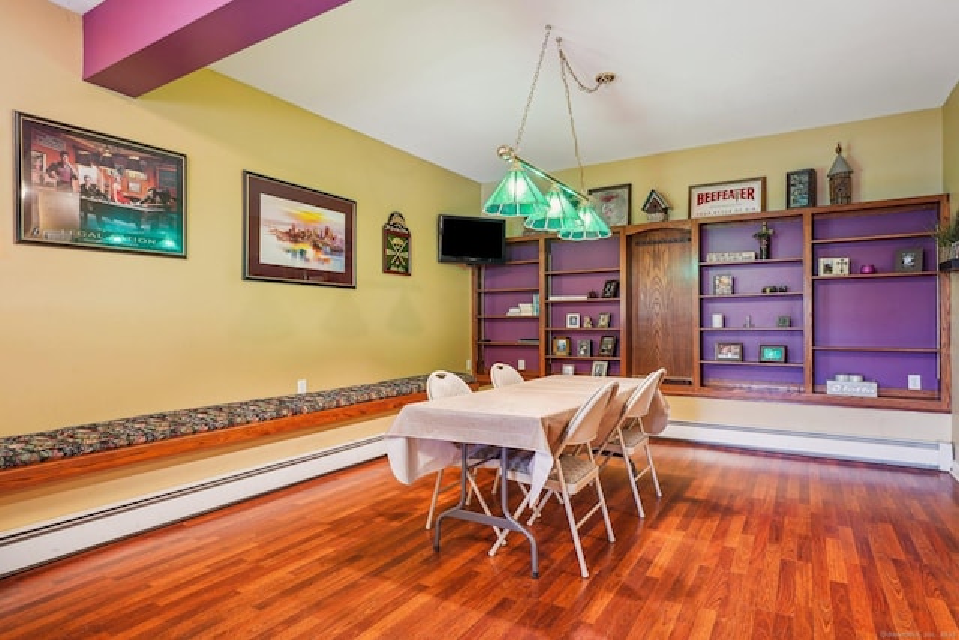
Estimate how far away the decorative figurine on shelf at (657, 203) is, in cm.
524.2
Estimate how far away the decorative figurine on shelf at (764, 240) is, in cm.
478.1
